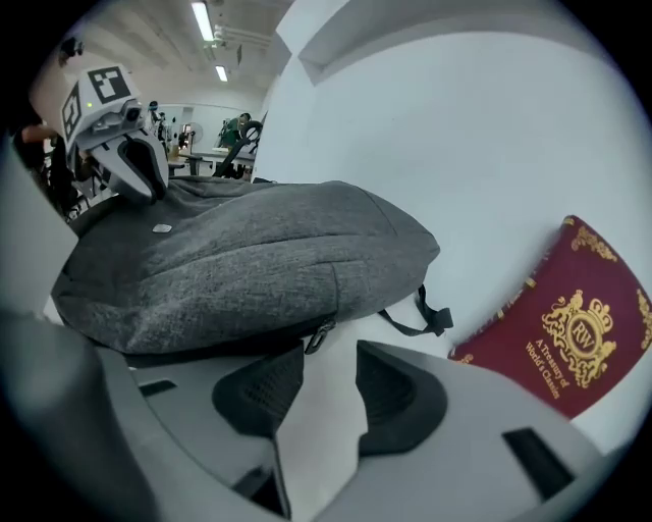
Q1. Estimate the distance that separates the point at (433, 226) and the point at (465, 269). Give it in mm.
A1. 81 millimeters

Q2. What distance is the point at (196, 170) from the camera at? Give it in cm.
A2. 109 centimeters

